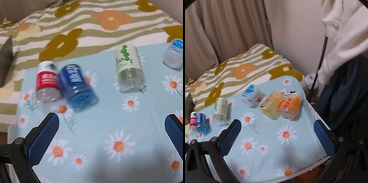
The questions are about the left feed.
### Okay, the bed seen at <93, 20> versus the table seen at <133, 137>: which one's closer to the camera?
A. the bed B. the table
B. the table

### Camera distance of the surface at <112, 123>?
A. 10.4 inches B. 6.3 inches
A. 10.4 inches

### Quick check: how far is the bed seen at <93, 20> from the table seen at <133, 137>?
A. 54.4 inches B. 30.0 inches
B. 30.0 inches

